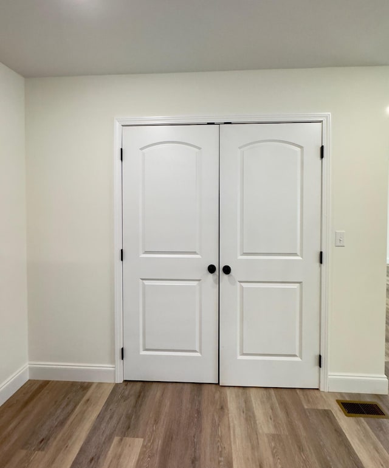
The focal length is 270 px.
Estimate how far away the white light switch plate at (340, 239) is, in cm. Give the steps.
Edges: (340, 231), (340, 247)
Physical size ~ 12.6 cm
Apparent size = 247 - 231 = 16 px
Distance = focal length * physical size / apparent size = 270 * 12.6 / 16 = 212.6 cm
